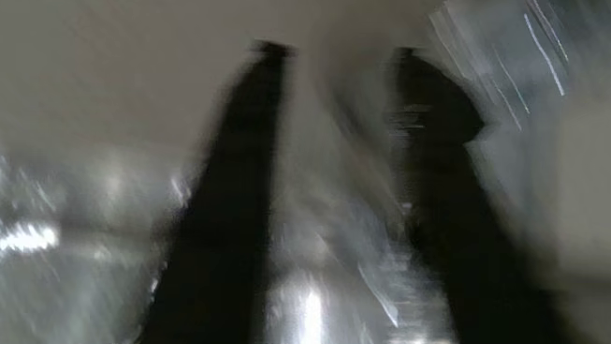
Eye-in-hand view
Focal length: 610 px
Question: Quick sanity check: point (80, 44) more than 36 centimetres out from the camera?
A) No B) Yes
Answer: A

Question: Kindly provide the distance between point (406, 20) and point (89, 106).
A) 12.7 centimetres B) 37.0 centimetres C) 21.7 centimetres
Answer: A

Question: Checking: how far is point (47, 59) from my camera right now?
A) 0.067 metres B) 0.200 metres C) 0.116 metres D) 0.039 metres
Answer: B

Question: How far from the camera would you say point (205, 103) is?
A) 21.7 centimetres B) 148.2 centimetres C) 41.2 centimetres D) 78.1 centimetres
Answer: A

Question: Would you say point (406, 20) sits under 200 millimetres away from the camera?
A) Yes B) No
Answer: B

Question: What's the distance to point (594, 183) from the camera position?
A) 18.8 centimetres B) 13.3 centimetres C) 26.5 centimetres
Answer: C

